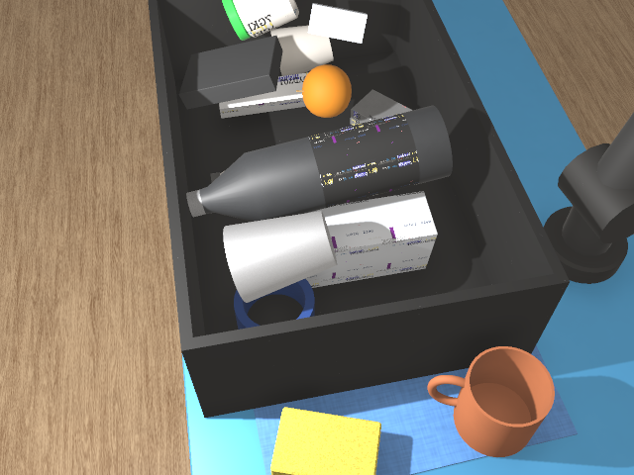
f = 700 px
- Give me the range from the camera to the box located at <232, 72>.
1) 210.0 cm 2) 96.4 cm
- 2
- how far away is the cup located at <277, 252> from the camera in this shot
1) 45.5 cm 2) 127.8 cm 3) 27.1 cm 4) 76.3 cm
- 4
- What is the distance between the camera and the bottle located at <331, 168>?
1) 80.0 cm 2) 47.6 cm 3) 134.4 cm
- 1
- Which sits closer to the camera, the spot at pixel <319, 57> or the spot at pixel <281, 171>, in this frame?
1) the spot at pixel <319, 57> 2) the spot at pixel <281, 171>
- 2
